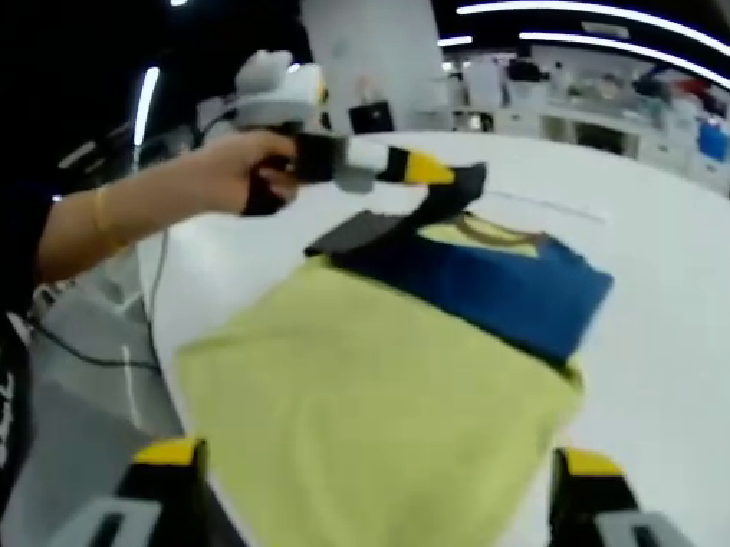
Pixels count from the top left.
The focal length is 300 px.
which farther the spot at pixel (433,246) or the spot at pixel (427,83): spot at pixel (427,83)
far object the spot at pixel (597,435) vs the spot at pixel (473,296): spot at pixel (473,296)
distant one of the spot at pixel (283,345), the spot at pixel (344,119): spot at pixel (344,119)
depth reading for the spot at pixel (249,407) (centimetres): 24
